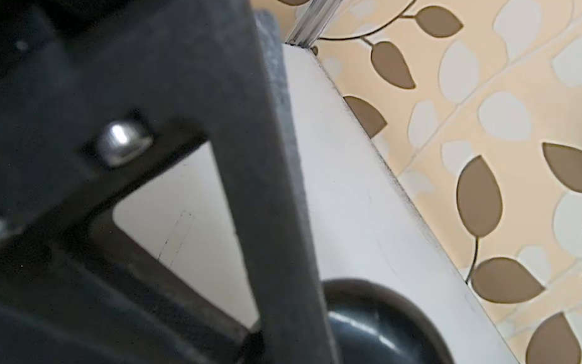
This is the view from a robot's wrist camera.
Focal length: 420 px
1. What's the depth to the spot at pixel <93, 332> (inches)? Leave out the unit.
2.7
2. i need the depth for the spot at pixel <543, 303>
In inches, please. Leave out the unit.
22.3
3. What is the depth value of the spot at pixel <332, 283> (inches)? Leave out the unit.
3.5
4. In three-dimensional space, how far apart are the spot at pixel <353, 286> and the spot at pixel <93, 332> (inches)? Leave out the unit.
1.9
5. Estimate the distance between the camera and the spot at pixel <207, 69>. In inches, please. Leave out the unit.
2.2
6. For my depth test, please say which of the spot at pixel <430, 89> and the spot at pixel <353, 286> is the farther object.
spot at pixel <430, 89>
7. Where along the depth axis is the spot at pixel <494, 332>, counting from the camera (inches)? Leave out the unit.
22.8
